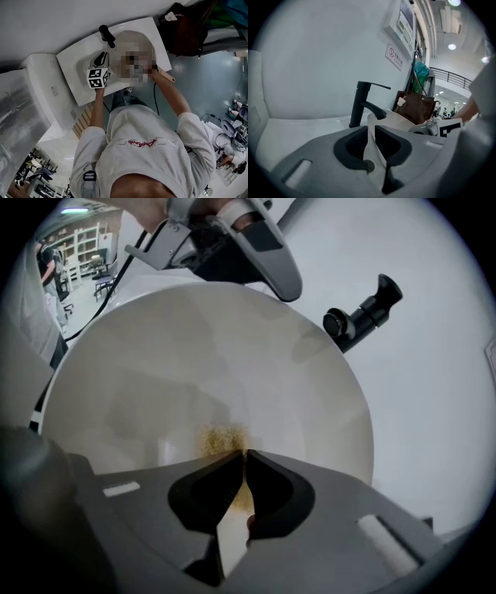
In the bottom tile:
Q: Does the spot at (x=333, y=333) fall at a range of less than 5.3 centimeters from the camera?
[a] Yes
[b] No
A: [b]
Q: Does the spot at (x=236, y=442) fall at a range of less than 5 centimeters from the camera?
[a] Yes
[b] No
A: [b]
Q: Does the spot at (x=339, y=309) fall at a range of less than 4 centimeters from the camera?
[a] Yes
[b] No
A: [b]
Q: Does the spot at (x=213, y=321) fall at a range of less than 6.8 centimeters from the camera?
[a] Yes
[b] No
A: [b]
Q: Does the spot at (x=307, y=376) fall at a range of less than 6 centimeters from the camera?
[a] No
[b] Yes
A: [a]
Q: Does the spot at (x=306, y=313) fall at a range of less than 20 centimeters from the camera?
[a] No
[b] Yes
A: [a]
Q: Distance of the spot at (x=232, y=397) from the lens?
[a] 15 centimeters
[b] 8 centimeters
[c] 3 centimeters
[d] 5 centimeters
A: [a]
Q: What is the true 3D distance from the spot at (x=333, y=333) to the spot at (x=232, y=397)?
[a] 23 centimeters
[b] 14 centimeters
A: [b]
